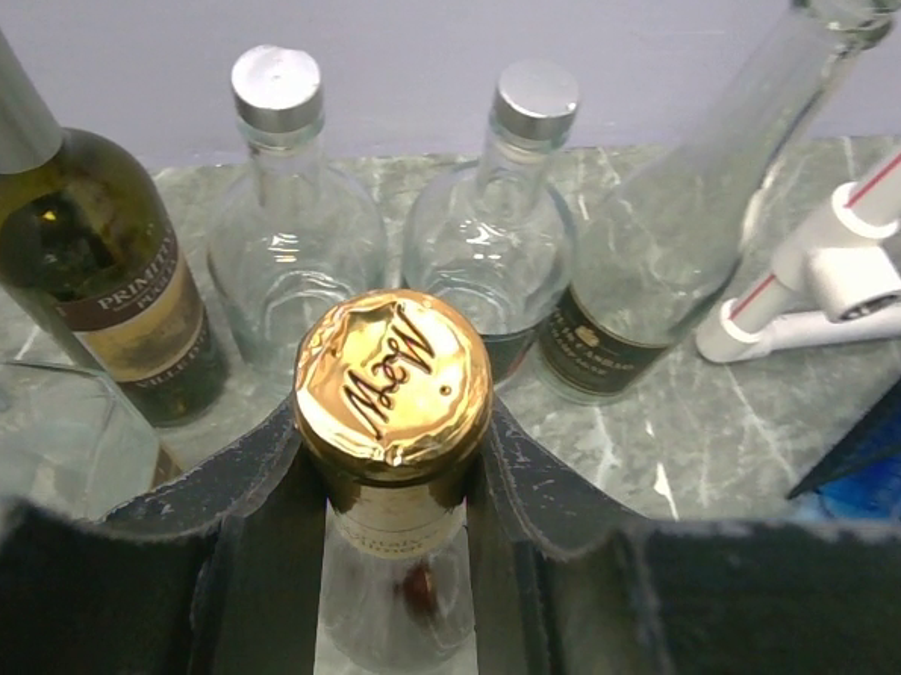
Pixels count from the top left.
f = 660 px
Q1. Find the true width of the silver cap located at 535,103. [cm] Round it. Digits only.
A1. 3

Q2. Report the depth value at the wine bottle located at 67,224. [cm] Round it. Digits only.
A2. 24

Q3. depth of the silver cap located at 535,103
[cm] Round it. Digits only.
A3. 25

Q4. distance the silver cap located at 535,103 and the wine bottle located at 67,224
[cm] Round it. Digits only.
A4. 18

